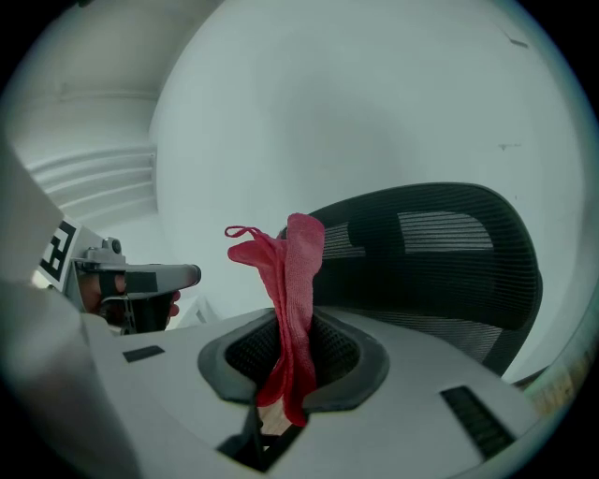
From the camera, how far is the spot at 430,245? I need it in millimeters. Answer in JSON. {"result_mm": 118}
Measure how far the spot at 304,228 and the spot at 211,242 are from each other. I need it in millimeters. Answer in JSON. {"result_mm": 648}
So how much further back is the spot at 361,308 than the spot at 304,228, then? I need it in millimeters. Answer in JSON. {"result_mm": 95}
